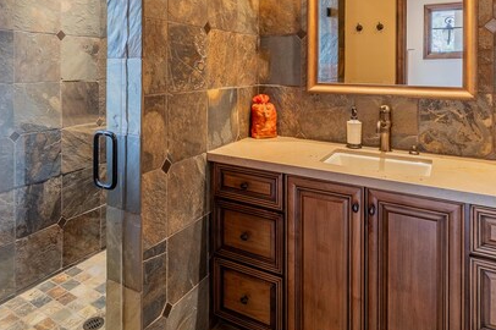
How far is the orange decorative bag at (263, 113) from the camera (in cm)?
221.1
